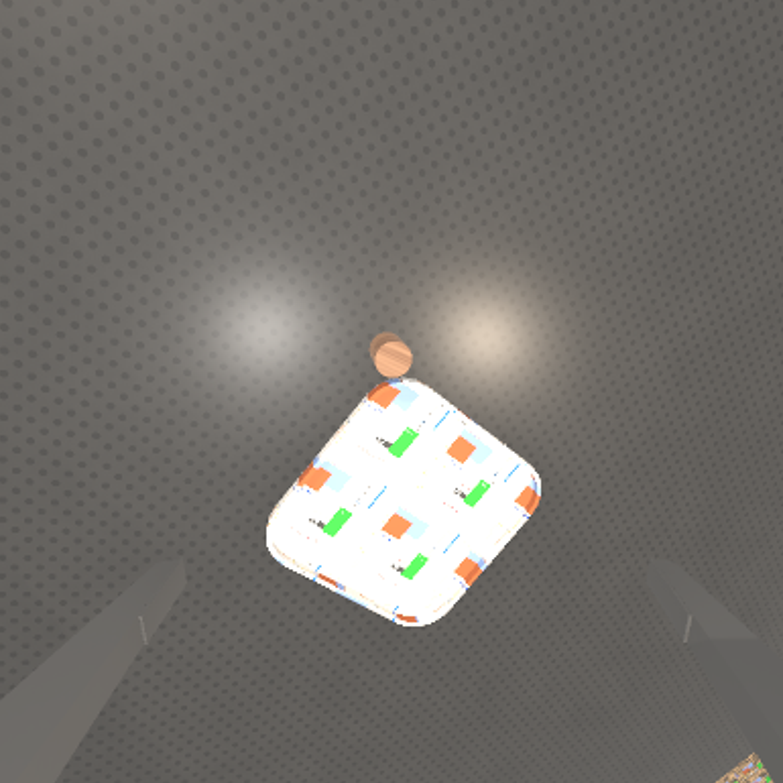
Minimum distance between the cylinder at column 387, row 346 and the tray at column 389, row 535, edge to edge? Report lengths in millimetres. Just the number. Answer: 11
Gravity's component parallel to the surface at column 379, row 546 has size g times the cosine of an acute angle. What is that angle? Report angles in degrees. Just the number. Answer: 90
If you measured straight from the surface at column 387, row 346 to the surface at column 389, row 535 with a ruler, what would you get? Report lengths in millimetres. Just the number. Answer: 172
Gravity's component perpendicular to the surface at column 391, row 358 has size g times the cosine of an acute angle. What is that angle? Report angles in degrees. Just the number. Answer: 0
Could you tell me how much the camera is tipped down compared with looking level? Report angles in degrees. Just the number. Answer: 69
